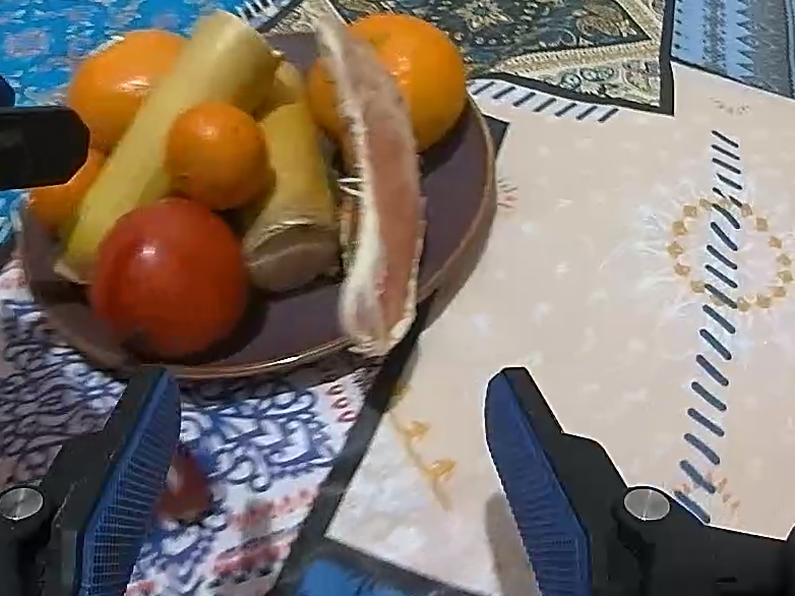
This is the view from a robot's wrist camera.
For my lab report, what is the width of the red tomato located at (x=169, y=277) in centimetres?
4.7 centimeters.
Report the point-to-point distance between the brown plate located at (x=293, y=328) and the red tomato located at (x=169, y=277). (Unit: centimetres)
4.5 centimeters.
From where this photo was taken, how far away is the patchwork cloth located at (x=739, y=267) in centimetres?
20.1 centimeters.
